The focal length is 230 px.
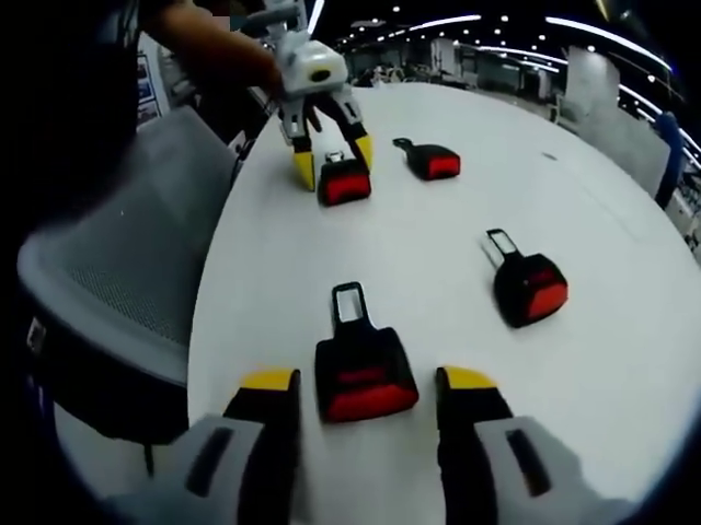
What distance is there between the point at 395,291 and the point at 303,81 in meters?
0.24

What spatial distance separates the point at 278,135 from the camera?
500mm

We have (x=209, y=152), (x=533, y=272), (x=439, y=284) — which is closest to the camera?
(x=533, y=272)

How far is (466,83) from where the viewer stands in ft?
11.36

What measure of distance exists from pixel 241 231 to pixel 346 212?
0.393 feet

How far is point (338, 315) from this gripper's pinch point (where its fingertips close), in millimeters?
41

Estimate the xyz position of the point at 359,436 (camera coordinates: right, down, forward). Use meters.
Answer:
(0.001, 0.093, 0.102)

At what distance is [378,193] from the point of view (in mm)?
246

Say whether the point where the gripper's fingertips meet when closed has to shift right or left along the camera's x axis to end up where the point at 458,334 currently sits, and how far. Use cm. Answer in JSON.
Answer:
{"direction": "right", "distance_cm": 6.0}

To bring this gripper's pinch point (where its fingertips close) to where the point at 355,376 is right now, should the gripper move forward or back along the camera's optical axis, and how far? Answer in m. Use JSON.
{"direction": "back", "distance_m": 0.022}

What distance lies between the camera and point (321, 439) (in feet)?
0.34

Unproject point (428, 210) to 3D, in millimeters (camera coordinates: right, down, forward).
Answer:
(70, -56, 217)

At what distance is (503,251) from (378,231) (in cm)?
11.0

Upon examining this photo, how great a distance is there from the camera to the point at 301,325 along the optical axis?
0.15 m

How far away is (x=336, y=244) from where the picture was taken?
200 millimetres

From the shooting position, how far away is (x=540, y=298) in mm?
112

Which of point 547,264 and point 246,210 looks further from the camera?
point 246,210

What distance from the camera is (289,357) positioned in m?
0.14

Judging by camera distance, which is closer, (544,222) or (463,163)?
(544,222)

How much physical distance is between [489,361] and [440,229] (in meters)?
0.12

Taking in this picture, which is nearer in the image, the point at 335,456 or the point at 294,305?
the point at 335,456

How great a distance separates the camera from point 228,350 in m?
0.14

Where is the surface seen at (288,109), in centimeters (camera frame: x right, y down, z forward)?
(-8.7, -19.8, 23.1)

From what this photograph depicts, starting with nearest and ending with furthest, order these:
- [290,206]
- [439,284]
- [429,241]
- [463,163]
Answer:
[439,284] → [429,241] → [290,206] → [463,163]

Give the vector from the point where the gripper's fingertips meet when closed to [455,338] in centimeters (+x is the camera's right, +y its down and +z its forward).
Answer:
(5.8, -1.6, 0.8)

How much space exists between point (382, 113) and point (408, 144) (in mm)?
303

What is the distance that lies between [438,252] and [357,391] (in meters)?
0.13
